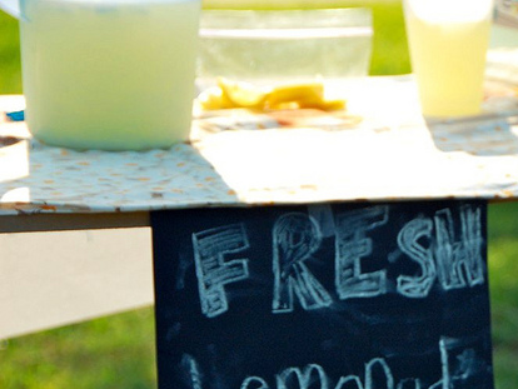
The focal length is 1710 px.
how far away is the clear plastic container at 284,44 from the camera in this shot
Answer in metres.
Roughly 1.547 m from the viewpoint.
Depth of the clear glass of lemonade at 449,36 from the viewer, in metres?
About 1.419 m.
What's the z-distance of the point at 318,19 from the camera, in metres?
About 1.553 m.
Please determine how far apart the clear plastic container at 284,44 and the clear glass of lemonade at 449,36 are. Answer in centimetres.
19.4 cm
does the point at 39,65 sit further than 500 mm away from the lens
yes
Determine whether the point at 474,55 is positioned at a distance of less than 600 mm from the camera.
no
